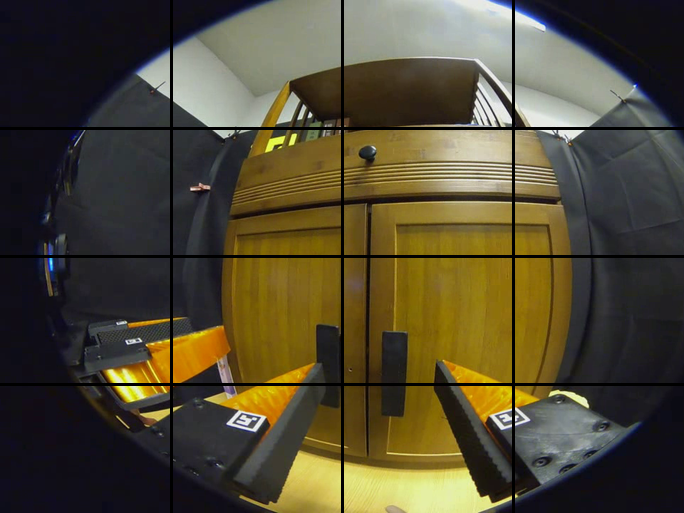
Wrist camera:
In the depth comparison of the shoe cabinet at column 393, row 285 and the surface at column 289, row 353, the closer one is the shoe cabinet at column 393, row 285.
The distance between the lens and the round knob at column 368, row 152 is 32 cm.
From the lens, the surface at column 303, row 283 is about 34 cm away.
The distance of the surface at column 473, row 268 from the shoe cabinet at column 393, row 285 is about 11 cm.
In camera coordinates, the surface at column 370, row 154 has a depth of 32 cm.
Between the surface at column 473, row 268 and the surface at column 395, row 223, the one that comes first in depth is the surface at column 473, row 268.
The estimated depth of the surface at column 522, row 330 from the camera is 21 cm.
